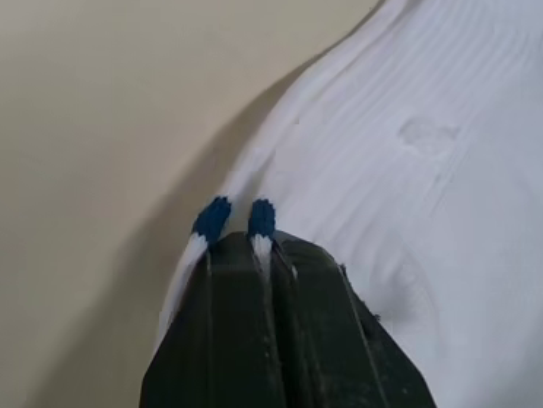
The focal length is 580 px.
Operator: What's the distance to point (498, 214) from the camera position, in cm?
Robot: Its depth is about 14.2 cm.
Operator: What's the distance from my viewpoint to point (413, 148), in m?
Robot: It's 0.137 m away.
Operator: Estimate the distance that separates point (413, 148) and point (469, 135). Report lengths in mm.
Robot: approx 23 mm
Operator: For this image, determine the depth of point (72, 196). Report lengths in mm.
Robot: Point (72, 196) sits about 100 mm away.
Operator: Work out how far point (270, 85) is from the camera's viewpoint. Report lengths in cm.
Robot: It's about 13.5 cm away.
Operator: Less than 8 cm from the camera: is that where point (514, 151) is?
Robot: no
